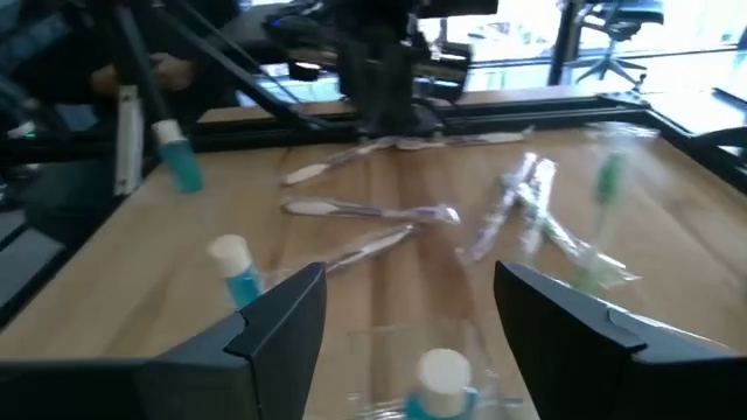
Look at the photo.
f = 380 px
If the picture were mirrored vertically, on which side of the small blue bottle @ (x=227, y=250) would the white cap @ (x=445, y=372) show up, right or left?
Answer: Right.
In a photo editor, should I drag the white cap @ (x=445, y=372) right or left to bring it horizontally closer to the small blue bottle @ (x=227, y=250)?
Answer: Left.
Should the photographer's focus distance for the small blue bottle @ (x=227, y=250) be set nearer or farther compared with that for the white cap @ (x=445, y=372)?
Answer: Farther.
